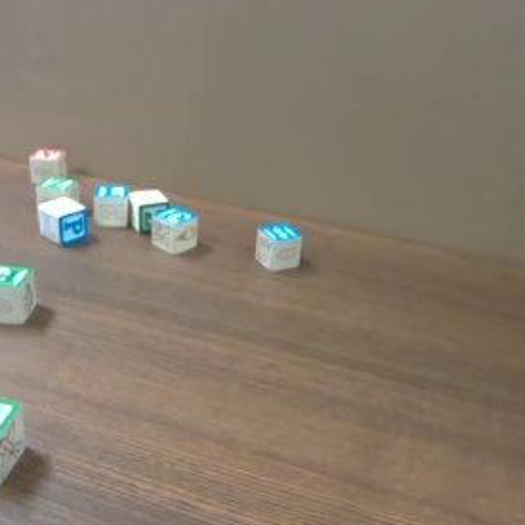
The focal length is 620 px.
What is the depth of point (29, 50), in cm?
66.2
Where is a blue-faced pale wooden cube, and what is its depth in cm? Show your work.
Position in the image: (60, 214)
Edge pixels: (63, 197), (63, 245)
Span in pixels = 245 - 197 = 48 px
Actual span ≈ 4.2 cm
Distance = focal length * actual span / span in pixels = 620 * 4.2 / 48 = 54.2 cm
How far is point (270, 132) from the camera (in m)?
0.630
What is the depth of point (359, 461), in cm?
35.4
